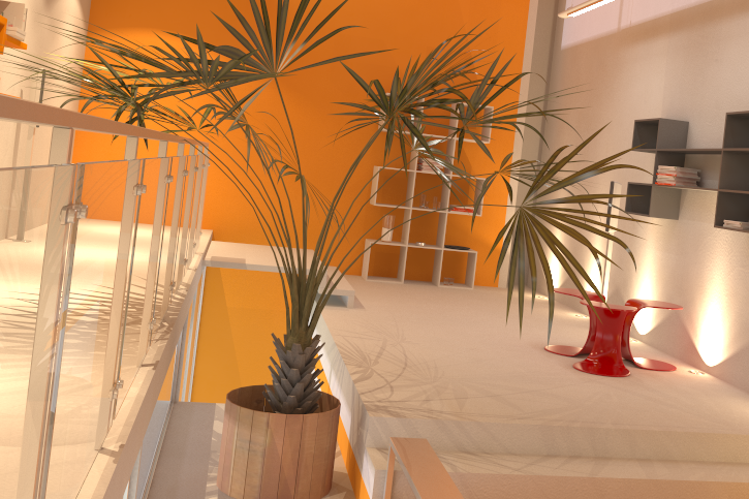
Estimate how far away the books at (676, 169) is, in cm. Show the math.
Edge pixels: (657, 169), (701, 171)
True span ≈ 33.4 cm
Span in pixels = √((701 − 657)² + (171 − 169)²) = 44 px
Focal length ≈ 920 px
Depth = focal length × true span / span in pixels = 920 × 33.4 / 44 = 698.4 cm
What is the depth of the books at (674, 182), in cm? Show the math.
Edge pixels: (656, 182), (697, 183)
True span ≈ 31.8 cm
Span in pixels = √((697 − 656)² + (183 − 182)²) = 41 px
Depth = focal length × true span / span in pixels = 920 × 31.8 / 41 = 713.6 cm
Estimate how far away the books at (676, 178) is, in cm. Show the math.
Edge pixels: (657, 176), (700, 180)
True span ≈ 33.0 cm
Span in pixels = √((700 − 657)² + (180 − 176)²) = 43 px
Depth = focal length × true span / span in pixels = 920 × 33.0 / 43 = 706.0 cm
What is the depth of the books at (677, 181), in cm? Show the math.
Edge pixels: (656, 179), (697, 183)
True span ≈ 31.4 cm
Span in pixels = √((697 − 656)² + (183 − 179)²) = 41 px
Depth = focal length × true span / span in pixels = 920 × 31.4 / 41 = 704.6 cm
